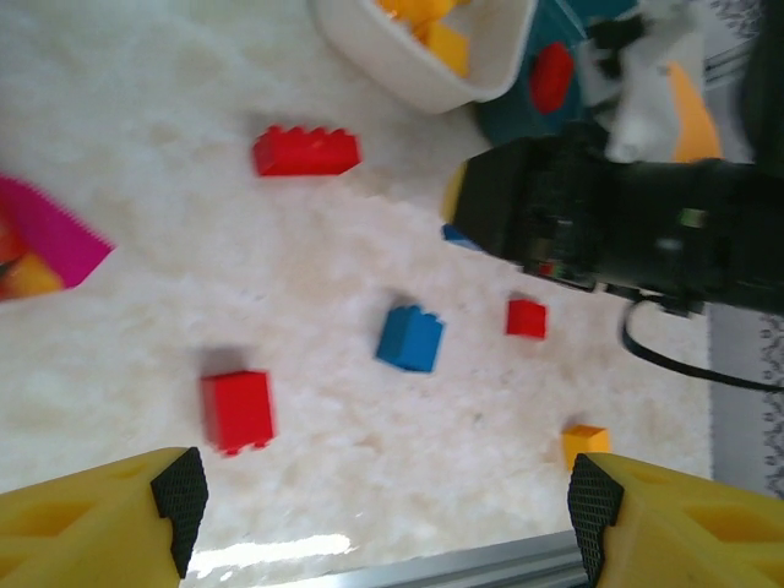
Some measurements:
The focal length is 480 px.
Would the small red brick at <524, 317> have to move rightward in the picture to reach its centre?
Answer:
no
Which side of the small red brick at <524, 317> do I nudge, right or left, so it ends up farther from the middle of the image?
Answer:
left
